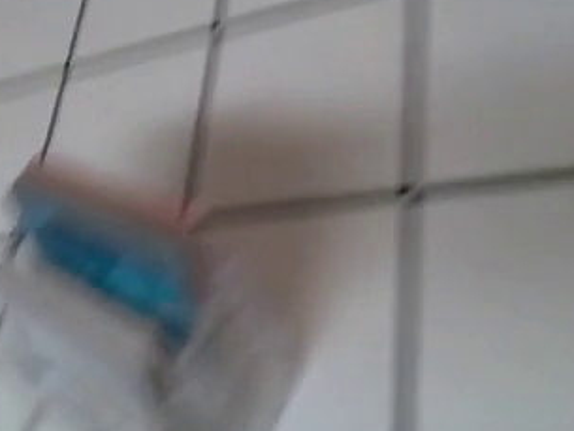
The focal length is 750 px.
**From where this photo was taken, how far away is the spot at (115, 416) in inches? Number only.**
9.7

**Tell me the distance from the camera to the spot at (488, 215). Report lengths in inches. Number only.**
10.0

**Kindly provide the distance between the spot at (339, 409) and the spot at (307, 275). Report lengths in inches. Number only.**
2.0

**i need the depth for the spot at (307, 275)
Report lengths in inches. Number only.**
10.9

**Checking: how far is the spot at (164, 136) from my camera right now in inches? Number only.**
13.5

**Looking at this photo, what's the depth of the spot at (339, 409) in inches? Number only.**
9.9

